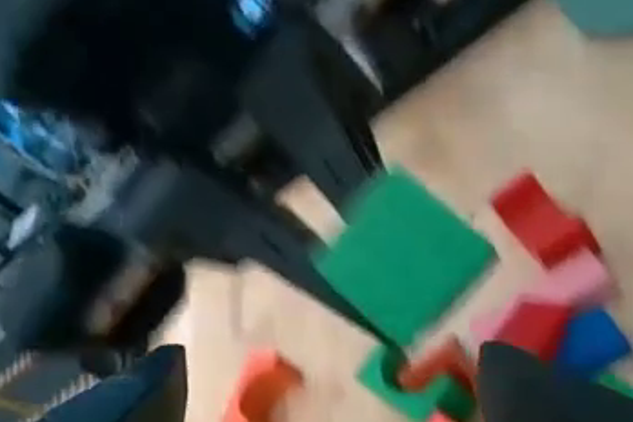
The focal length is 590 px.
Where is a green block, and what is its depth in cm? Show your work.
Position in the image: (408, 257)
Edge pixels: (349, 209), (452, 302)
Apparent span = √((452 − 349)² + (302 − 209)²) = 139 px
Real span ≈ 3.0 cm
Distance from the camera = focal length × real span ÷ apparent span = 590 × 3.0 ÷ 139 = 12.7 cm
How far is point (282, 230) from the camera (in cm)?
15.9
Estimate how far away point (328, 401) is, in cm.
39.4
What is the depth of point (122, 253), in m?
0.19
